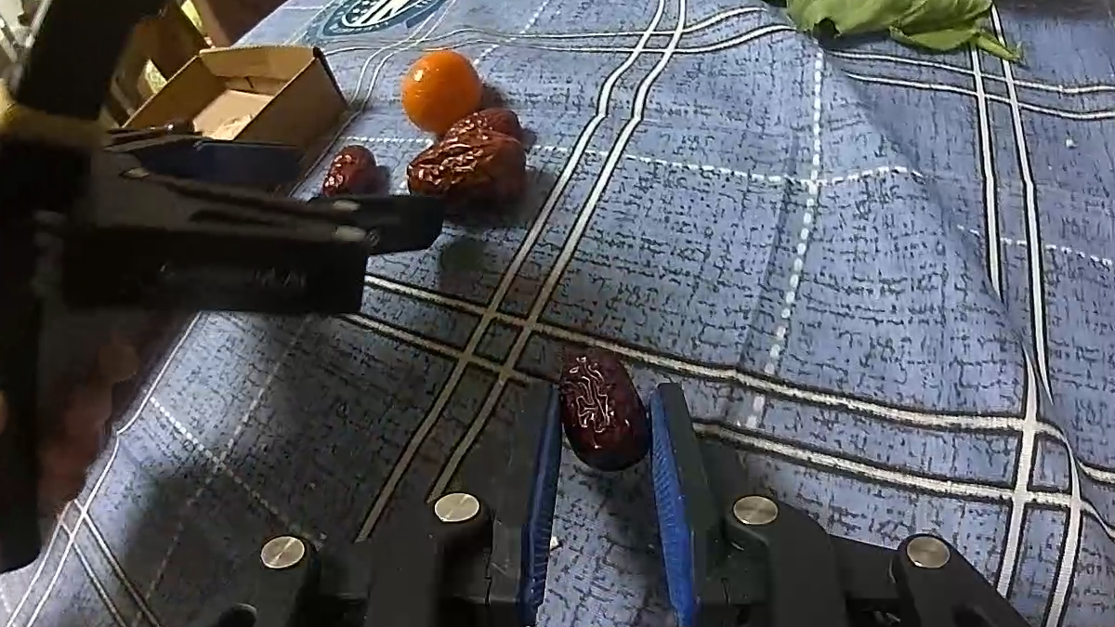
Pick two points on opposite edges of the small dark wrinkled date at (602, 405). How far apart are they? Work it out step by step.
Real size ≈ 2.7 cm
Edge pixels: (596, 348), (610, 472)
Size in the image = √((610 - 596)² + (472 - 348)²) = 125 px
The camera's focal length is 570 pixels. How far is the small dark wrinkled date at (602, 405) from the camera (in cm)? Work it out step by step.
Distance = focal length · real size / size in the image = 570 · 2.7 / 125 = 12.3 cm
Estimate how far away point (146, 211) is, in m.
0.088
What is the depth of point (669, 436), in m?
0.102
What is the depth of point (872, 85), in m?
0.187
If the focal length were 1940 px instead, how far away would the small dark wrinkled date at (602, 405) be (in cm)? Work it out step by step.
Distance = focal length · real size / size in the image = 1940 · 2.7 / 125 = 41.9 cm
